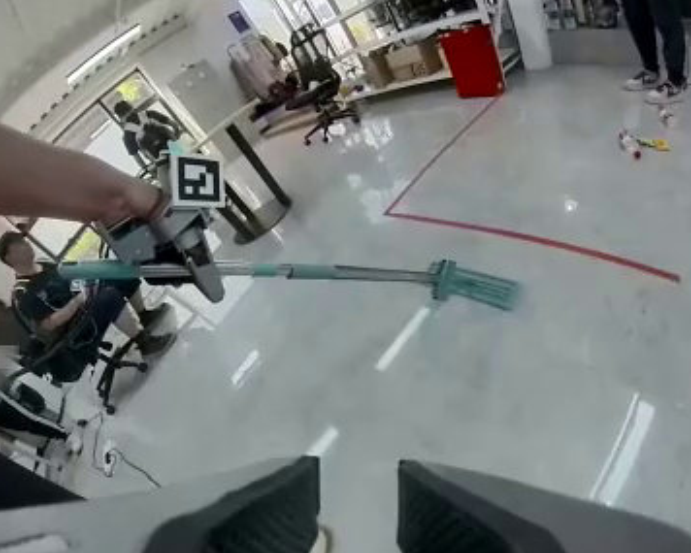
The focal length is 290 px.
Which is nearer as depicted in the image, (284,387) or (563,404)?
(563,404)

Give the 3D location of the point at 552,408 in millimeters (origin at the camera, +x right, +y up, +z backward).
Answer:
(484, -293, -544)

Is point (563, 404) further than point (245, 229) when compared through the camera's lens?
No

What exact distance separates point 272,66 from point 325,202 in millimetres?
4331

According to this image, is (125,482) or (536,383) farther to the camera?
(125,482)

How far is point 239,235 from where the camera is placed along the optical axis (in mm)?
2064

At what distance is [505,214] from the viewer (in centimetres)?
102.0

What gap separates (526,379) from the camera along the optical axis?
2.039 ft

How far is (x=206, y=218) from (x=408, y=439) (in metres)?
0.675

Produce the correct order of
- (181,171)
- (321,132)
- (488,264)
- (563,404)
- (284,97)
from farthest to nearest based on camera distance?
(284,97)
(321,132)
(488,264)
(563,404)
(181,171)

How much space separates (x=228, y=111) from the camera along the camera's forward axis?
4.297m

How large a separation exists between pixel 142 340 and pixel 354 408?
5.396 ft

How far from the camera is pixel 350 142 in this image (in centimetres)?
224.5

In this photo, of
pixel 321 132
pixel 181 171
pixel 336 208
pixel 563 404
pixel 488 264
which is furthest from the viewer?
pixel 321 132

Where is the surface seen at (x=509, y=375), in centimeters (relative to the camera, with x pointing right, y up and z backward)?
(42.0, -24.2, -65.1)

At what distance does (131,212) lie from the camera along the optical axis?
29.4 centimetres

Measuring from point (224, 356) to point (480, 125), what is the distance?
186.4cm

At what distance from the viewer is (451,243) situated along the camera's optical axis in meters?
1.053

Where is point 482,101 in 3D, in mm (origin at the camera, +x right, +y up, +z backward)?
(899, 1205, -1764)

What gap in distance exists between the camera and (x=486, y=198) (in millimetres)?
1124

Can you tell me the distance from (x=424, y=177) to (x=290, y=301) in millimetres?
896

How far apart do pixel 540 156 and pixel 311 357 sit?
1314 millimetres

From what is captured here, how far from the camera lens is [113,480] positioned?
3.518 ft
